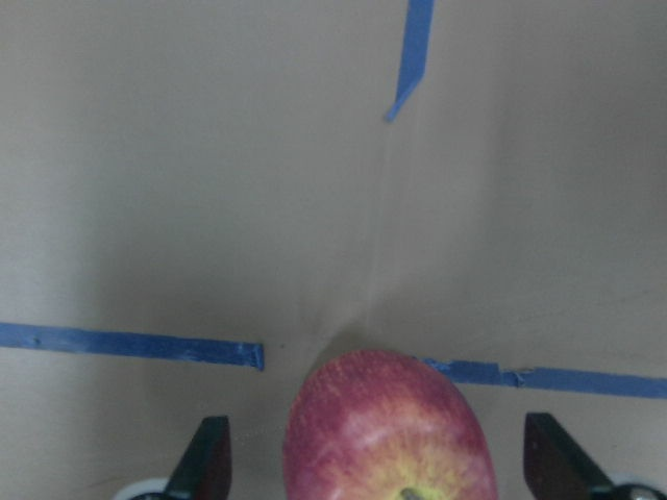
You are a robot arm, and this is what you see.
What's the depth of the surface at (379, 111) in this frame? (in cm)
around 17.9 cm

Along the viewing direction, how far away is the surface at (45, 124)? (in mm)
around 173 mm

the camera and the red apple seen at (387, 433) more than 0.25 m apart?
no

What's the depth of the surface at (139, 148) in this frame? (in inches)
around 7.0 in

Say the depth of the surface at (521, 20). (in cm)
around 17.6 cm

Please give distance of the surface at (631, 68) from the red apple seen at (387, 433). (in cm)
around 16.0 cm

